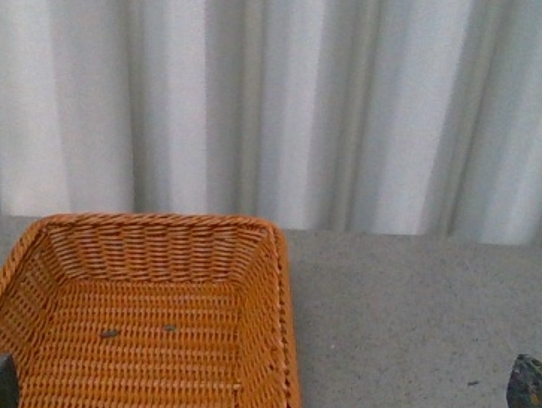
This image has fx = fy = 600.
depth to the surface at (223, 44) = 0.630m.
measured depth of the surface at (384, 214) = 0.731m.
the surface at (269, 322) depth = 0.468m.
